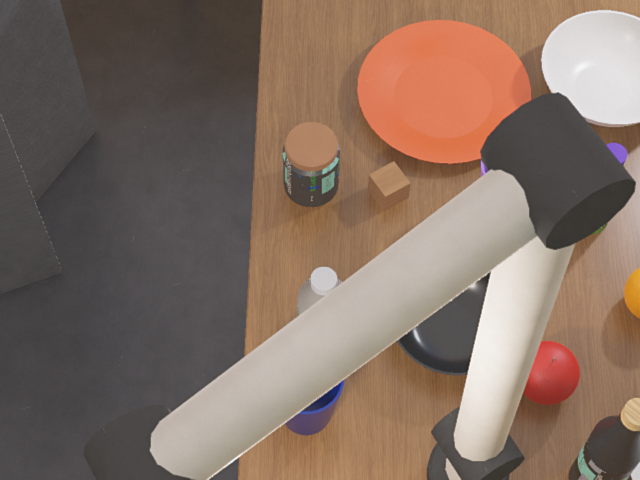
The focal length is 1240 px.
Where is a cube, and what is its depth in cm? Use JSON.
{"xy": [388, 186], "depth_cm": 161.5}
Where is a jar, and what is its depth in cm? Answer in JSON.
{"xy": [311, 164], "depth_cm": 155.3}
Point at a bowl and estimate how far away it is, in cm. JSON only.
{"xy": [597, 66], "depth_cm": 175.1}
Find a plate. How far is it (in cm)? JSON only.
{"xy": [440, 89], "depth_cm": 173.1}
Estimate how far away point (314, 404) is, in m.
1.511
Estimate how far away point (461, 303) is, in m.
1.576
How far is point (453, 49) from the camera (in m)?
1.759
